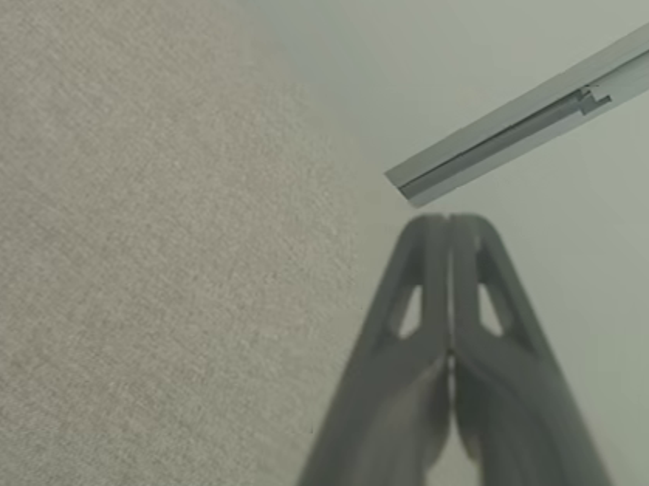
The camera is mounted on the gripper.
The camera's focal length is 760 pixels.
the surface at 453,197 behind the surface at 158,249 (depth): 58.5 cm
farther of the surface at 629,331 and the surface at 138,383: the surface at 629,331
the surface at 278,169 depth estimate: 36.8 cm
the surface at 157,253 z distance from camera: 27.5 cm
estimated depth of the surface at 37,115: 26.2 cm
